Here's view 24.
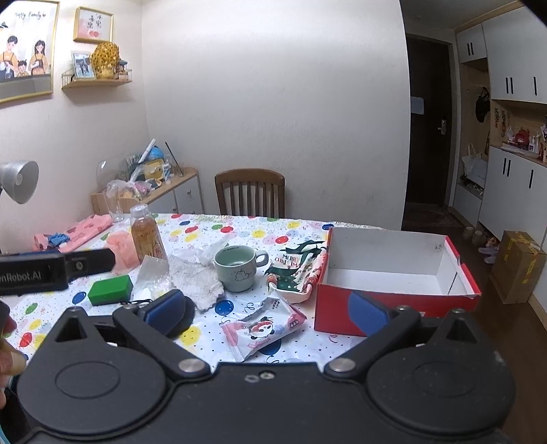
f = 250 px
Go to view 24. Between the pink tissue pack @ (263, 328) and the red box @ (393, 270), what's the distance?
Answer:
33.6 cm.
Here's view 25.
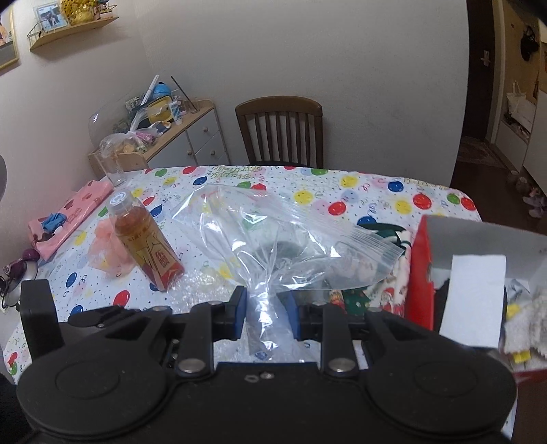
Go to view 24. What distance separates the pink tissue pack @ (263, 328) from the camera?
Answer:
39.8 cm.
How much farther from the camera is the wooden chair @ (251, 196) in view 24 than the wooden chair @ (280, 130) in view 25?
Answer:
32.6 cm.
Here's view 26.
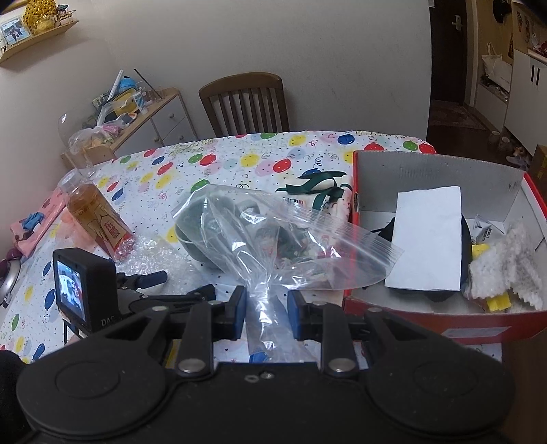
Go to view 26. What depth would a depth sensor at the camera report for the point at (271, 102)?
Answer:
108.8 cm.
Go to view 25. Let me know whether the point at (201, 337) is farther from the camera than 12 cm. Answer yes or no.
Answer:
No.
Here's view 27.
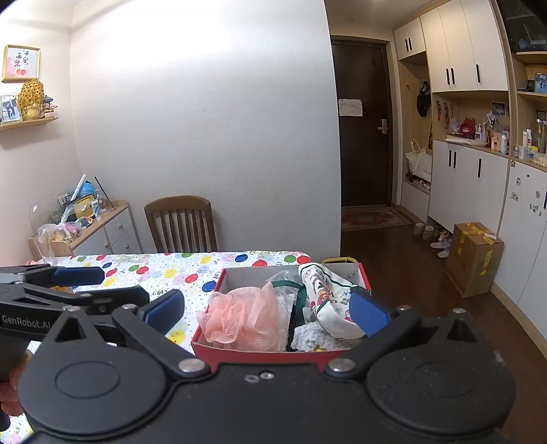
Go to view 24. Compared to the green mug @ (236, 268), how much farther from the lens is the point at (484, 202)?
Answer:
134.9 cm.
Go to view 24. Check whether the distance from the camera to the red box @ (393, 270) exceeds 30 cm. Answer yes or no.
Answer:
Yes.
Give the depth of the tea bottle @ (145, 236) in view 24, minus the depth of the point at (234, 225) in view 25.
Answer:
36.4 cm.
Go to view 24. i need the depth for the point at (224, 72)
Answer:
124.9 cm.
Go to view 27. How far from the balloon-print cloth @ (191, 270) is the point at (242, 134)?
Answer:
85.4 cm.
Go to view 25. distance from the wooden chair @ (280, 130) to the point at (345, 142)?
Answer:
33.2 cm.
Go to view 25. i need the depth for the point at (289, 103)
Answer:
106.9 cm.
